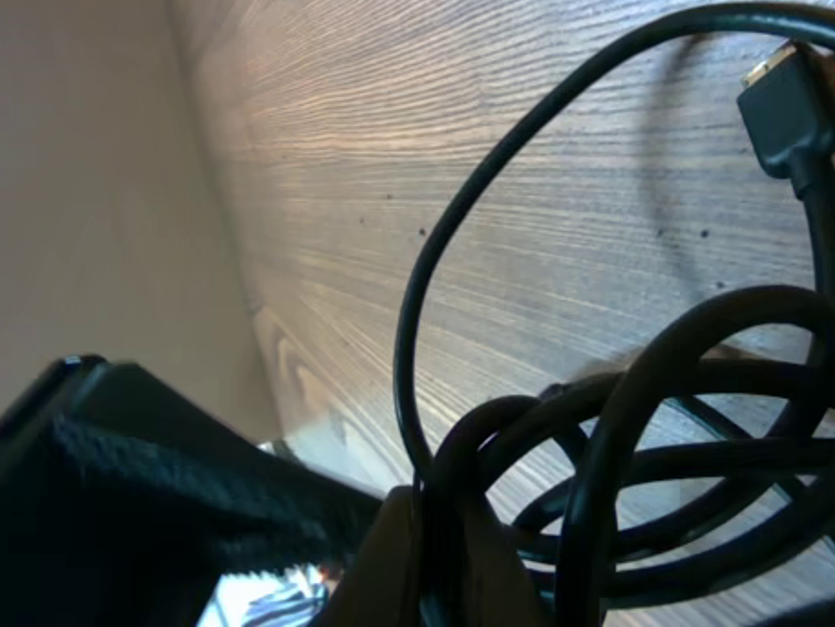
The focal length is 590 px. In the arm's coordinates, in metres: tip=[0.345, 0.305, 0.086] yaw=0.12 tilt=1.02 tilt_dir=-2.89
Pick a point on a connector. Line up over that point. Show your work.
Connector: at (793, 117)
Spot straight below the gripper: (787, 336)
Offset right in the picture ~ -0.008 m
Offset up in the picture ~ 0.050 m
Picture right, in the arm's axes = (cos(yaw), sin(yaw)) = (cos(0.12), sin(0.12)) = (0.993, 0.120)
Picture up, in the arm's axes = (-sin(yaw), cos(yaw)) = (-0.120, 0.993)
Move = offset right * picture right + offset up * picture up = -0.008 * (0.993, 0.120) + 0.050 * (-0.120, 0.993) = (-0.014, 0.049) m
New position = tip + move = (0.345, 0.305) + (-0.014, 0.049) = (0.331, 0.354) m
Length of the move = sqrt((-0.014)**2 + 0.049**2) = 0.051 m
Lined up already (within 0.02 m)? 0.051 >= 0.02, so no
